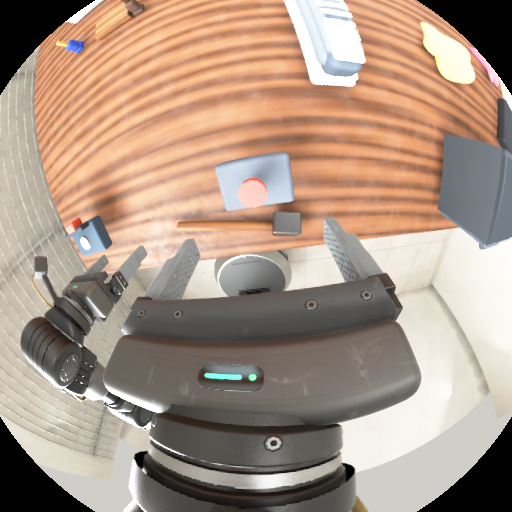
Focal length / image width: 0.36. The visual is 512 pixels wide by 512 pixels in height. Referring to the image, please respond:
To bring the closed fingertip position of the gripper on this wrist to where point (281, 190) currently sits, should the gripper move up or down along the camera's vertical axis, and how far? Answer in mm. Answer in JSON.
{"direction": "up", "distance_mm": 89}

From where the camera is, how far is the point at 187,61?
218 millimetres

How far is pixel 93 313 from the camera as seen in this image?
173mm

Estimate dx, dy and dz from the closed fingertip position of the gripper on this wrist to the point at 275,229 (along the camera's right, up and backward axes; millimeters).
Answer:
(40, 42, -238)

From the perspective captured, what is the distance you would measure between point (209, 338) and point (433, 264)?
2.41 m

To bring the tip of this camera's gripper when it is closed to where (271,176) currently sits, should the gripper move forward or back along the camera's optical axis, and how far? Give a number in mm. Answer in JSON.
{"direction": "forward", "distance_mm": 112}

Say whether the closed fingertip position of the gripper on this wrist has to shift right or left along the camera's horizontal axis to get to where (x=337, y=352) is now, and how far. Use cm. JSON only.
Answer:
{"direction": "right", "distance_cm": 2.0}

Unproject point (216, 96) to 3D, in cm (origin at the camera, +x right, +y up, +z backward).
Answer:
(-8.5, 34.3, -27.9)

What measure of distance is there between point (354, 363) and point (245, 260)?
3.572 feet

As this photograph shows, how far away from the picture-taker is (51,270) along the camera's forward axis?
0.68 meters

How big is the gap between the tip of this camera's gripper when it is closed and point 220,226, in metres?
0.30

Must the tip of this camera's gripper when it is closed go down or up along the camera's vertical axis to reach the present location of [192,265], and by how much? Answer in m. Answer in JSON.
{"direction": "down", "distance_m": 0.023}

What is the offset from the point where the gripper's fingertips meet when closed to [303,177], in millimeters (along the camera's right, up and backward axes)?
(107, 164, -229)

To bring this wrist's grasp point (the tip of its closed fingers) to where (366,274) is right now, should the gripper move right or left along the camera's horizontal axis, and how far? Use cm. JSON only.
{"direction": "right", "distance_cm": 5.3}

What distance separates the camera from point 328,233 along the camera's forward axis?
0.13 m

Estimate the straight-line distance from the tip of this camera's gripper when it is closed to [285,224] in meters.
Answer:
0.25

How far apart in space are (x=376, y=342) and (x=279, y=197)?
0.27 m

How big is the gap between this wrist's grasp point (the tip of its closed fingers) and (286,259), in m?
1.13

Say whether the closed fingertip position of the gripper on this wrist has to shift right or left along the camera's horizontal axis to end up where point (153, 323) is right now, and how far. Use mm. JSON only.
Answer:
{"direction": "left", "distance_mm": 43}

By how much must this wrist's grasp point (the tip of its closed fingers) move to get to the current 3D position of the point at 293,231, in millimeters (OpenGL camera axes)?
(80, 38, -236)
